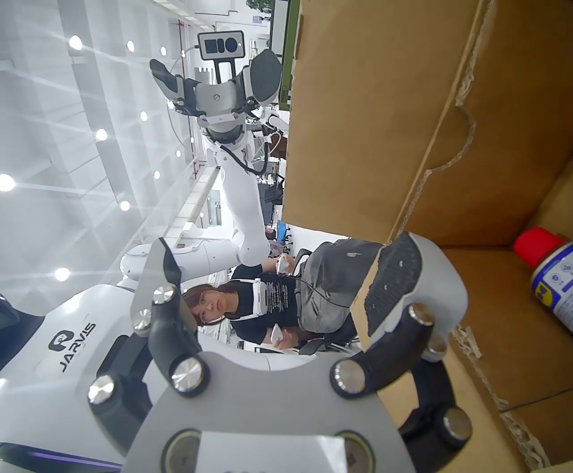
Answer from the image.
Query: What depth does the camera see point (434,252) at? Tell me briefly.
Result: Looking through the camera, point (434,252) is about 7.8 cm away.
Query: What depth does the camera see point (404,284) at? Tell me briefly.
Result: Looking through the camera, point (404,284) is about 7.4 cm away.
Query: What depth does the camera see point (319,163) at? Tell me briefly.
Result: Looking through the camera, point (319,163) is about 20.4 cm away.
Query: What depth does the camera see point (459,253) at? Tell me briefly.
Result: Looking through the camera, point (459,253) is about 21.2 cm away.
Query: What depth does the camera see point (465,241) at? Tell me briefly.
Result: Looking through the camera, point (465,241) is about 21.6 cm away.
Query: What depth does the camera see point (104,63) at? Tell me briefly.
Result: Looking through the camera, point (104,63) is about 387.5 cm away.
